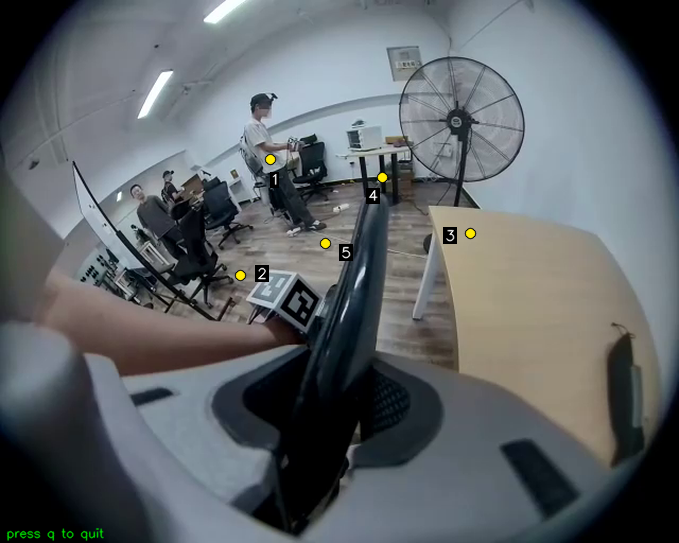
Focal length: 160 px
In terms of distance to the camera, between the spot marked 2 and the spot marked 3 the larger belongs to the spot marked 2.
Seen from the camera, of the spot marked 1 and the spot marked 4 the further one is the spot marked 4.
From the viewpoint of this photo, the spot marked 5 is 6.1ft away.
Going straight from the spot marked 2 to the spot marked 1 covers 4.6ft.
